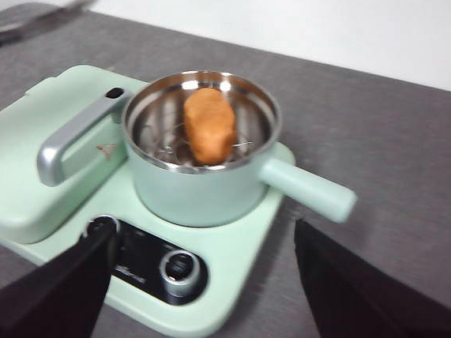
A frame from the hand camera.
What lateral offset do the fingertips have to make up to be aligned with the potato at (x=210, y=125)? right by 0.2 in
In gripper-forward terms, how far away is the potato at (x=210, y=125) from the tips? about 8.9 in
How far forward, along the gripper's axis, is the steamer at (x=198, y=176) from the tips of the jaws? about 6.6 in
